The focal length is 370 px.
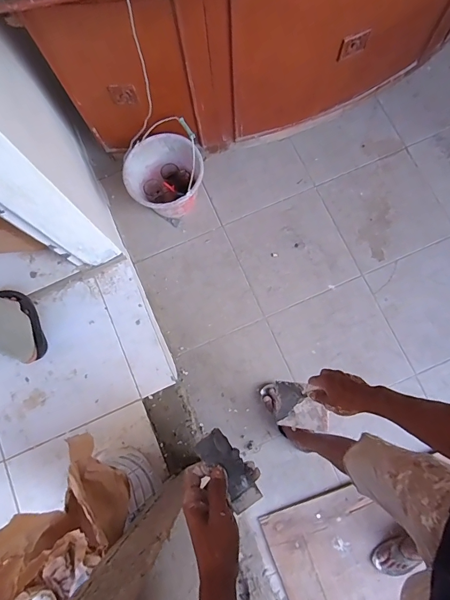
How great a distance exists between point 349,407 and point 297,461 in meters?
0.737

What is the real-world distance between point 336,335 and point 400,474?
69.6 centimetres

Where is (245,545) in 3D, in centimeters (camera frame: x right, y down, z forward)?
(6.9, 82.7, 123.4)

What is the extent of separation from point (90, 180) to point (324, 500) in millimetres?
1416

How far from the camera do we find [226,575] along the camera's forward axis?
397mm

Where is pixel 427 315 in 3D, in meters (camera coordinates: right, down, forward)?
(0.736, 0.057, 1.330)

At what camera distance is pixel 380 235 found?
1.385 meters

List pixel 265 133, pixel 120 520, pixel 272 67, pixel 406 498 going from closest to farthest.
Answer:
pixel 406 498, pixel 120 520, pixel 272 67, pixel 265 133

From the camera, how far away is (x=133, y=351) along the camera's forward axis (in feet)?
4.183

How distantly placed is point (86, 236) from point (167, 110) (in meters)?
0.481

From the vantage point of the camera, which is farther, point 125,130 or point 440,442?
point 125,130

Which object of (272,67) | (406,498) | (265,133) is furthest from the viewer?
(265,133)

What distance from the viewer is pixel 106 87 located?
109.7cm

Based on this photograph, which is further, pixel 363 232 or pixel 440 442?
pixel 363 232

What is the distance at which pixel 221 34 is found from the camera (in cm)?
95.9

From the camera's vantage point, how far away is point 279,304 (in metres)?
1.349

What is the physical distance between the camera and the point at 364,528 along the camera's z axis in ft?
3.958

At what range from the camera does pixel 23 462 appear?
1212 mm

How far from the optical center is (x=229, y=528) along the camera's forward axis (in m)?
0.414

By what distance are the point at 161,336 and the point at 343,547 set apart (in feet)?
3.069

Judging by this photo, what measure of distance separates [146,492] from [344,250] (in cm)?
104.6

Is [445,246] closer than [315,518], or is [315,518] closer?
[315,518]

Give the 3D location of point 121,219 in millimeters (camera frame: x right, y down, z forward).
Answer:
(-408, -317, 1446)
